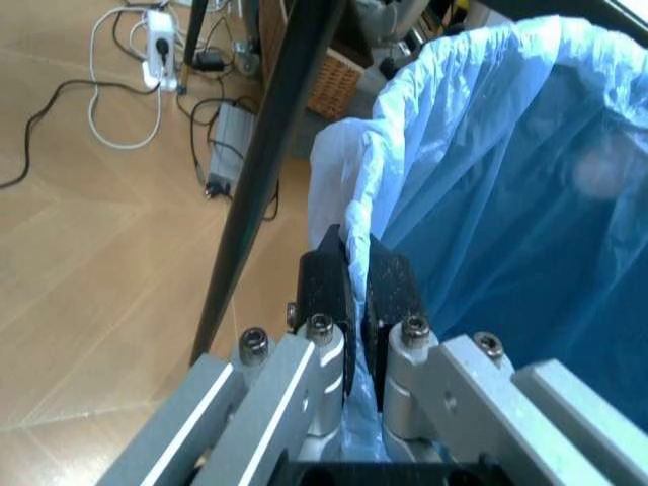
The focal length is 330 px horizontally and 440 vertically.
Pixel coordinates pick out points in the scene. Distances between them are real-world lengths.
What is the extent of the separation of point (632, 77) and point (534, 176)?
0.161 ft

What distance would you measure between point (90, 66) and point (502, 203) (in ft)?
3.965

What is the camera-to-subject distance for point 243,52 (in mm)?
1220

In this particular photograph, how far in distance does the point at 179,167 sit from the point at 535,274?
0.960 meters

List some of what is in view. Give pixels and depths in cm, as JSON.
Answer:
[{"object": "power strip", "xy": [160, 28], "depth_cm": 97.4}]

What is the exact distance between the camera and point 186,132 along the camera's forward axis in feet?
3.409

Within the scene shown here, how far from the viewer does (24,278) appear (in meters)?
0.687

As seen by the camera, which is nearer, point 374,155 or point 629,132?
point 374,155

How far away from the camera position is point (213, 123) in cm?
109.9

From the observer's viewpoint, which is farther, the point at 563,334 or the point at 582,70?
the point at 563,334

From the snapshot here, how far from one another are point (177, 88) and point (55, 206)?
0.481m

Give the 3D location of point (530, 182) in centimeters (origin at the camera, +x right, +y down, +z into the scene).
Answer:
(11.7, -2.6, 18.4)

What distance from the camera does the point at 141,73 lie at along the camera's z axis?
3.496 feet

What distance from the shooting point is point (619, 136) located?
16.0 cm

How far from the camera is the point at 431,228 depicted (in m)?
0.200

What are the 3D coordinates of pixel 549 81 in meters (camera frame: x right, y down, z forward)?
(0.107, -0.057, 0.154)

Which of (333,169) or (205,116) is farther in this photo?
(205,116)

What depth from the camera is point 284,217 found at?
3.453ft
